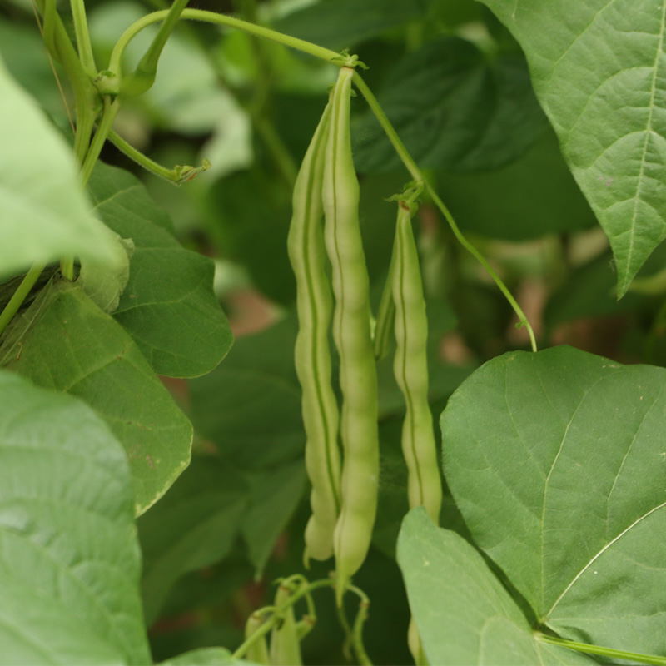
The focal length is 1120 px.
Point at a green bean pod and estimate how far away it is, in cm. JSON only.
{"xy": [350, 345], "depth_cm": 29.4}
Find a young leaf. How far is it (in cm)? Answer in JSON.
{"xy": [162, 282], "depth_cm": 31.0}
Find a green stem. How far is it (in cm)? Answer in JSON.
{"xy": [369, 99], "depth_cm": 27.8}
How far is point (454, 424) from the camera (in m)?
0.278
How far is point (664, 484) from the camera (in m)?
0.282
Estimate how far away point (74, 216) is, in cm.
18.3
